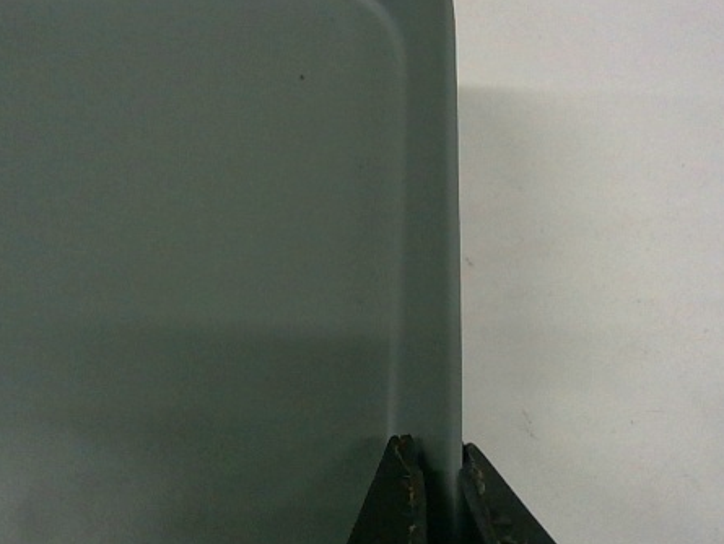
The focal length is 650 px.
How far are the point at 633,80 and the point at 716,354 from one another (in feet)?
0.328

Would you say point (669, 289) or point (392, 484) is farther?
point (669, 289)

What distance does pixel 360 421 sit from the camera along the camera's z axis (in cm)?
10.7

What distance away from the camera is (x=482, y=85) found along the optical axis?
21.8cm

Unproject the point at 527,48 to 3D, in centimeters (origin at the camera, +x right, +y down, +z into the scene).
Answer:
(5.7, -7.6, 22.7)

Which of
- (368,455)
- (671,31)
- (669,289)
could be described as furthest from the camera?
(671,31)

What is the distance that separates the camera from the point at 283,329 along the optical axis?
11.7 cm

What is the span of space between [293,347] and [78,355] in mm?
37

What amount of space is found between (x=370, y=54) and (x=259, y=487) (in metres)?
0.092

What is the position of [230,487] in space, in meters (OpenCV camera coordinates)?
(-0.021, 0.034, 0.101)

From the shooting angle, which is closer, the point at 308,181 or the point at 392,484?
the point at 392,484

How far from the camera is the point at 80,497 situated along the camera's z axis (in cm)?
9.9

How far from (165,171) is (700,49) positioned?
0.628 ft

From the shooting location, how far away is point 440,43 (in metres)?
0.128

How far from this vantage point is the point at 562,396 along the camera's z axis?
0.536 ft

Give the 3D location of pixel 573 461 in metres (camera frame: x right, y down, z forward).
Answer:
(0.051, 0.046, 0.155)

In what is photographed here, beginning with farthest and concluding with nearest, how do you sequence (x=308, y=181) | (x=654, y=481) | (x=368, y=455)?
1. (x=654, y=481)
2. (x=308, y=181)
3. (x=368, y=455)

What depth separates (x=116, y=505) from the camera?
9.9 centimetres

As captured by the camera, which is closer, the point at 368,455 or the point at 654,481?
the point at 368,455

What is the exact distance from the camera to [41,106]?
0.443 feet

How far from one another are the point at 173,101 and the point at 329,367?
6.6 cm

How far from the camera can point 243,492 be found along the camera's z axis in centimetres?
10.1

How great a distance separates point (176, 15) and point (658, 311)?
142 mm
